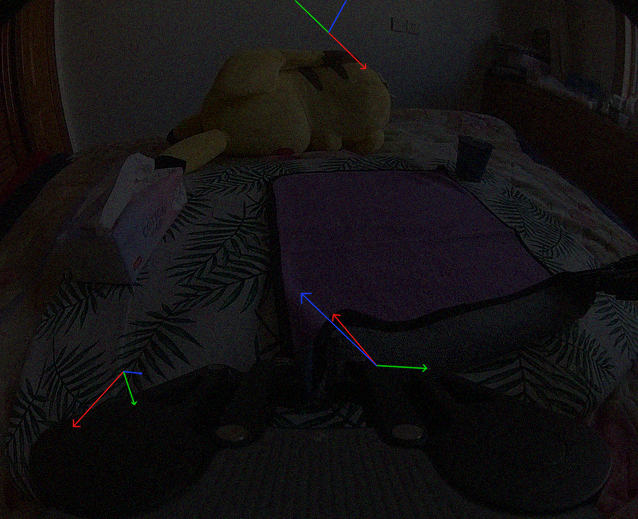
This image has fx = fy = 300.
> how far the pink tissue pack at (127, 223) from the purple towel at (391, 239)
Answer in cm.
24.8 centimetres.
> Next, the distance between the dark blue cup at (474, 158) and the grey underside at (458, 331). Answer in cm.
34.5 centimetres.
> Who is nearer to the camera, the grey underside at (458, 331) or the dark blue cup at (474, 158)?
The grey underside.
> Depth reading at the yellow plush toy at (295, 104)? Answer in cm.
48.2 centimetres.
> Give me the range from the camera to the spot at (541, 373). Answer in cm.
16.8 centimetres.
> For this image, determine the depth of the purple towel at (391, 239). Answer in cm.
28.5 centimetres.
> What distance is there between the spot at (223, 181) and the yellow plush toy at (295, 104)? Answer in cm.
22.1 centimetres.
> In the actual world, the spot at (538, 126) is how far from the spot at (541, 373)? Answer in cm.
156.3 centimetres.
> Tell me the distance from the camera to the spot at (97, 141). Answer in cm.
119.0 centimetres.
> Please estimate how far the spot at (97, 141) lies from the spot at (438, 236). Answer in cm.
181.4 centimetres.
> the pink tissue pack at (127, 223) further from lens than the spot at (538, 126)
No.
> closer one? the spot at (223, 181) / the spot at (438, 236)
The spot at (438, 236).
